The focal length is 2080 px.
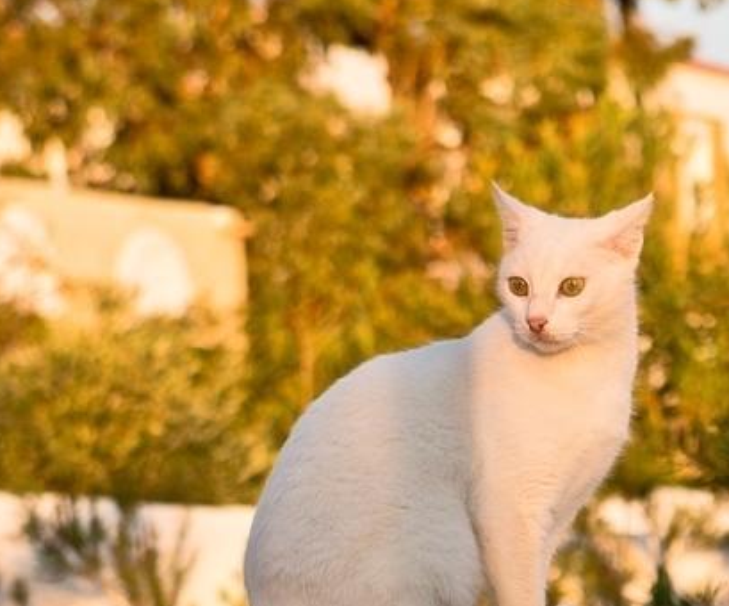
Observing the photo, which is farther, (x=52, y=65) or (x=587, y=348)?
(x=52, y=65)

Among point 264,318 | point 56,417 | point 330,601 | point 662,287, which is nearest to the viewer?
point 330,601

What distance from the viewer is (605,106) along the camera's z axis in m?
5.93

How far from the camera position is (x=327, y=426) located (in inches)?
117

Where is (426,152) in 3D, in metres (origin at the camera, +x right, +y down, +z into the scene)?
(0.56, -1.34, 18.70)

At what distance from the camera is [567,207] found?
5505 millimetres

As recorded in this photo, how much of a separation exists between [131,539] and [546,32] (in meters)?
12.2

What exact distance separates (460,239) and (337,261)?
1.06 metres

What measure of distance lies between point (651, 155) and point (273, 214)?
1225 cm

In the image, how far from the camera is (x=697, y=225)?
17.4 feet

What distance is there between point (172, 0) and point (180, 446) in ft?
25.1

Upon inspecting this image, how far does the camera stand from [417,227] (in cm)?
1811

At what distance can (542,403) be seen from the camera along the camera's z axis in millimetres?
2887

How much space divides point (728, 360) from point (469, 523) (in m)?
2.09

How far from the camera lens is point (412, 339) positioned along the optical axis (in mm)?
6366

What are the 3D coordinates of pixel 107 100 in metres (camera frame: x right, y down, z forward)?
(-2.15, -1.69, 17.63)

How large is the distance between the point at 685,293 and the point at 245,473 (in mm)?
5613

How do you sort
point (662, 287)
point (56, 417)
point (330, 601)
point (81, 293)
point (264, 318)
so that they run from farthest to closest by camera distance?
1. point (264, 318)
2. point (81, 293)
3. point (56, 417)
4. point (662, 287)
5. point (330, 601)

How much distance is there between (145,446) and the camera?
10.6 m

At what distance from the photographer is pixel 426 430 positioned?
9.65 ft

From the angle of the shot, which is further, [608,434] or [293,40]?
[293,40]

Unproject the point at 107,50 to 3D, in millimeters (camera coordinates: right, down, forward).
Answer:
(-2155, -2115, 17736)

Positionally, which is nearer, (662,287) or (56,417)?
(662,287)
